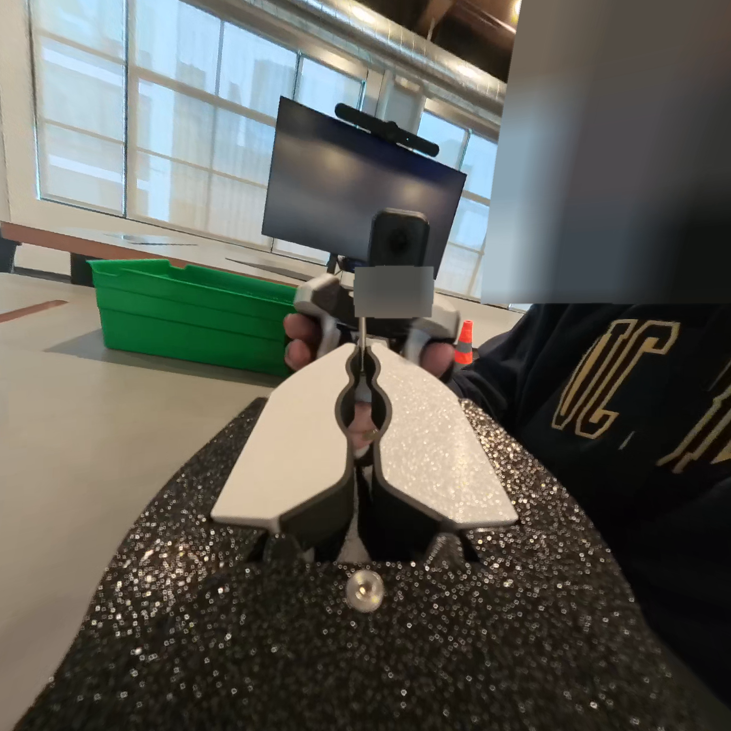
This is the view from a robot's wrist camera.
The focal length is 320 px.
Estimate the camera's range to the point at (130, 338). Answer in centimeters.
That's 38.7 cm.
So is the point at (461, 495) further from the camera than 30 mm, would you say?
Yes.
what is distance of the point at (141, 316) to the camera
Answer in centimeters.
The point at (141, 316) sits about 37.8 cm away.
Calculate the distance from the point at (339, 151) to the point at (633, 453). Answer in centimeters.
I get 291.0 cm.
